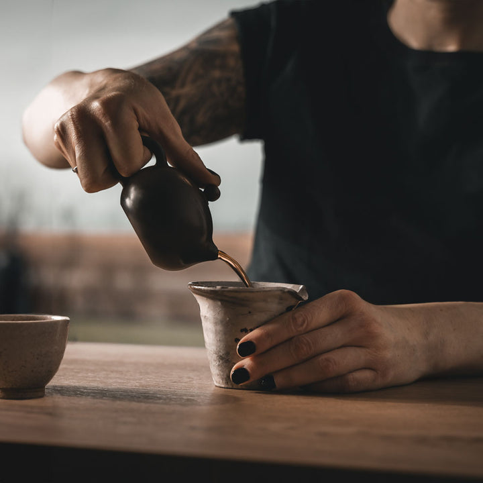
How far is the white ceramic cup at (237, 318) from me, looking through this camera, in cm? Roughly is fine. 73 centimeters
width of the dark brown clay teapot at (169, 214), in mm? 71 millimeters
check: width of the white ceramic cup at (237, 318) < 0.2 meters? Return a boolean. true
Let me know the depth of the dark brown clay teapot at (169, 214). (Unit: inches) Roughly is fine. 28 inches
